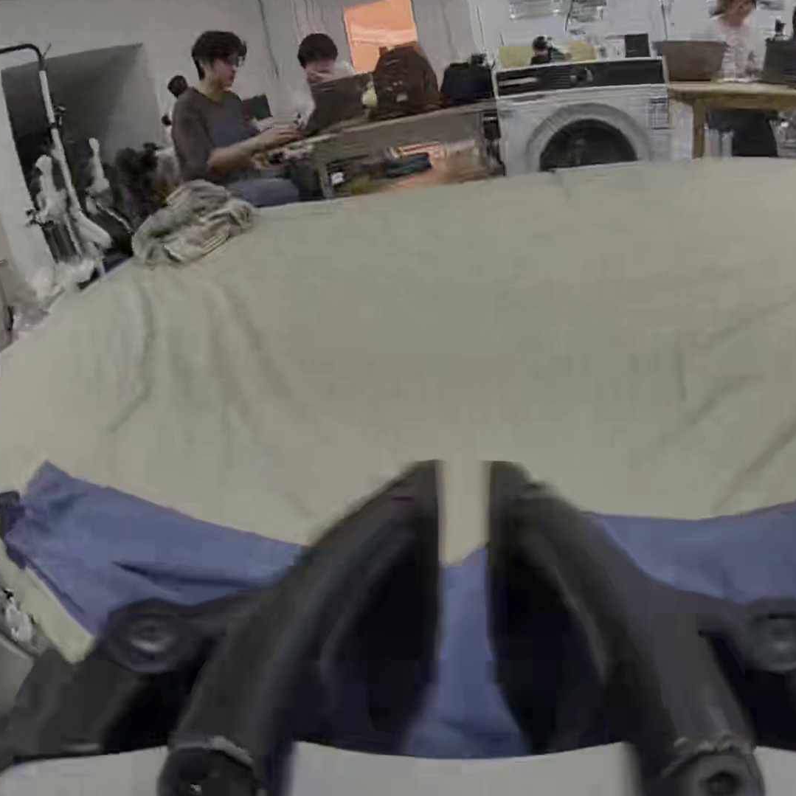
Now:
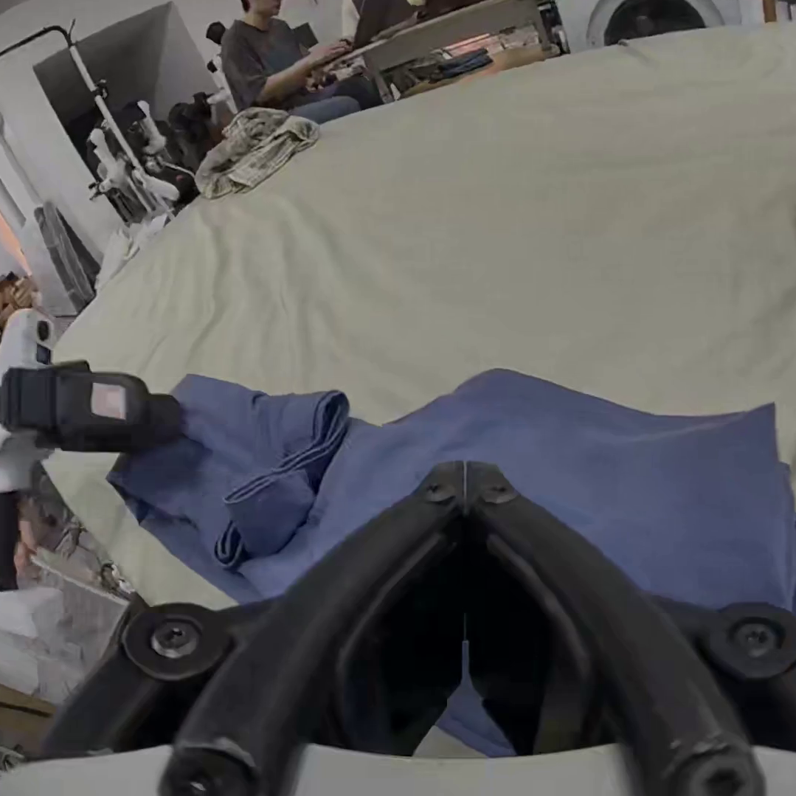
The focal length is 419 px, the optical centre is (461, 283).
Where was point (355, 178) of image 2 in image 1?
[286, 277]
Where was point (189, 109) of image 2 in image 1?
[136, 157]
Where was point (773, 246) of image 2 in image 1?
[658, 391]
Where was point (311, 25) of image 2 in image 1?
[268, 97]
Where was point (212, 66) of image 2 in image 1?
[166, 120]
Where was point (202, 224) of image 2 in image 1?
[133, 292]
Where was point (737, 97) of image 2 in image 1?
[650, 239]
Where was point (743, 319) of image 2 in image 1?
[621, 458]
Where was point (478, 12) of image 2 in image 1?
[426, 120]
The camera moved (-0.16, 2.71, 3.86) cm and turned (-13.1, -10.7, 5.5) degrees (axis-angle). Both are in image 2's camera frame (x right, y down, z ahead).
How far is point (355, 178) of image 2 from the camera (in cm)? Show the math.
In image 1: (286, 277)
Lens distortion: too large to triangulate
Estimated depth: about 63.8 cm
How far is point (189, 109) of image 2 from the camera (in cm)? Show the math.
In image 1: (136, 157)
Lens distortion: too large to triangulate
Estimated depth: about 375.8 cm
